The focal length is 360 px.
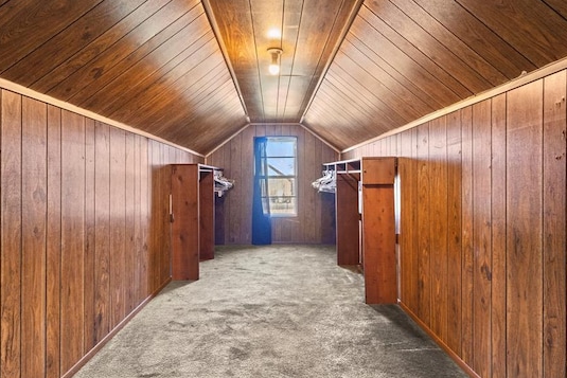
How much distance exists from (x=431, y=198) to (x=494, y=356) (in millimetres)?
1164

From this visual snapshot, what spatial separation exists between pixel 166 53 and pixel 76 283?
5.18 feet

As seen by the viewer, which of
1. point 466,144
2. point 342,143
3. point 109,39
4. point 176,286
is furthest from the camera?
point 342,143

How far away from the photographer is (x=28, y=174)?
176cm

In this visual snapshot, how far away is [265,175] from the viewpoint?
683 centimetres

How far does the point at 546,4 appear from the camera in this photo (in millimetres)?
1272

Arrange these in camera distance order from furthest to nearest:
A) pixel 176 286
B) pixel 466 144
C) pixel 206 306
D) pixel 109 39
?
pixel 176 286 → pixel 206 306 → pixel 466 144 → pixel 109 39

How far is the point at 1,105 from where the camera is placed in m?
1.59

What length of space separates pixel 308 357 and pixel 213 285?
1.95 m

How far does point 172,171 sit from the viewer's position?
4.34m

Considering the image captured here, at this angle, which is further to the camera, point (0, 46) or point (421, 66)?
point (421, 66)

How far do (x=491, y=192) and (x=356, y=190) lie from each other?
3.08 m

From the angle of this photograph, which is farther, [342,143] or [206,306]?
[342,143]

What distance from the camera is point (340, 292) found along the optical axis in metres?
3.79

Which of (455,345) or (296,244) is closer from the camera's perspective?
(455,345)

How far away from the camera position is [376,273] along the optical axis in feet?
11.5

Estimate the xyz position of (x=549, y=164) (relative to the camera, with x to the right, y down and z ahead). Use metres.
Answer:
(1.12, -0.10, 1.50)

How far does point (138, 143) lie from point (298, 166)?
3927mm

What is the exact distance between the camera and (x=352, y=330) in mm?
2826

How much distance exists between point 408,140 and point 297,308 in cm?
187

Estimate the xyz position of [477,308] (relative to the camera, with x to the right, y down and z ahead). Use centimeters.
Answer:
(112, 69, 206)

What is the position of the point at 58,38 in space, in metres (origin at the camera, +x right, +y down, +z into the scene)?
(-1.00, -0.67, 1.59)

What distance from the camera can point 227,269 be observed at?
4.83 metres
